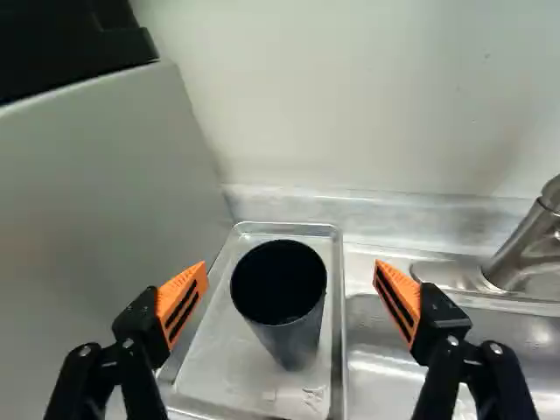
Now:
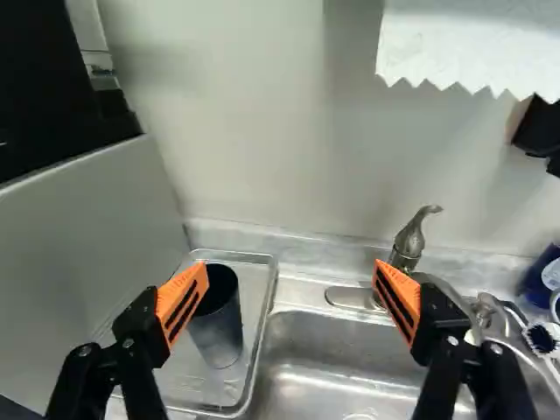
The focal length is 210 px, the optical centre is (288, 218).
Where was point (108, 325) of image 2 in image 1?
hidden
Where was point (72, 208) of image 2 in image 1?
[72, 165]
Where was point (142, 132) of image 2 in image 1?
[158, 56]
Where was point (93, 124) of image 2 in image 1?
[87, 36]
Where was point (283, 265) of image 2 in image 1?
[350, 237]
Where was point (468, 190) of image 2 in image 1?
out of view
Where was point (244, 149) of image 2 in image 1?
[299, 75]
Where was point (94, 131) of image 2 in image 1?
[91, 47]
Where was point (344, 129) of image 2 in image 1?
[466, 14]
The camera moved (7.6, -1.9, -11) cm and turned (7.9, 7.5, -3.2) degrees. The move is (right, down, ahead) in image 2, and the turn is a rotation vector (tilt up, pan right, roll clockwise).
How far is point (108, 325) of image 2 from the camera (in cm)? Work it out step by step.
In image 1: hidden, so can't triangulate
Estimated depth ≈ 32.8 cm
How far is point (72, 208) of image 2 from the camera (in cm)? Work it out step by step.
In image 1: (72, 165)
Lens distortion: small
Without the rotation = (72, 165) rotated by (-7.9, -7.5, 3.2) degrees = (18, 175)
Parallax in x = 18 − 72 = -54 px
Pixels from centre = 18 − 288 = -270 px
Depth = (focal length × move right − pixels from centre × move ahead) / parallax = (210 × 7.6 − (-270) × (-11)) / (-54) = (1596 − 2970) / (-54) = -1374 / (-54) = 25.4 cm
